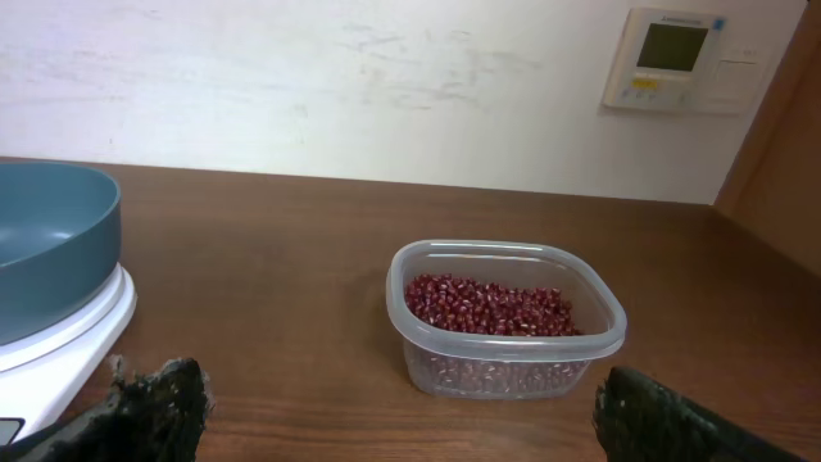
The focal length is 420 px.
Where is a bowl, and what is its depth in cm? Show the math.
Location: (475, 366)
Edge pixels: (391, 319), (626, 319)
Apparent size = 626 - 391 = 235 px
Actual size: about 15.5 cm
Depth = focal length * actual size / apparent size = 420 * 15.5 / 235 = 27.7 cm
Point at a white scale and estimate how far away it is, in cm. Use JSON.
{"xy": [49, 361], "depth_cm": 26.3}
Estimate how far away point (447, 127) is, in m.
0.60
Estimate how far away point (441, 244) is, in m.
0.34
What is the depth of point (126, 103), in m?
0.55
